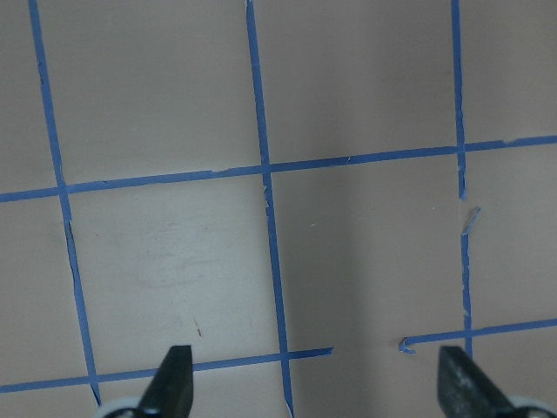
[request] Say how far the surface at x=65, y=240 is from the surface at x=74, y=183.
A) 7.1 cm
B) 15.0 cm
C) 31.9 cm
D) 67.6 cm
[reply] A
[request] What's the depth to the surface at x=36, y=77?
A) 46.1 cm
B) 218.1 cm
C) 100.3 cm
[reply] A
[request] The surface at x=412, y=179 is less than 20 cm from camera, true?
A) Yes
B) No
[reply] B
